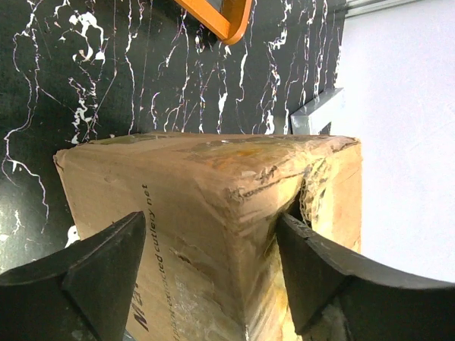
How far are the pincers' tips from the box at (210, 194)? Use centimeters. 3.8 centimetres
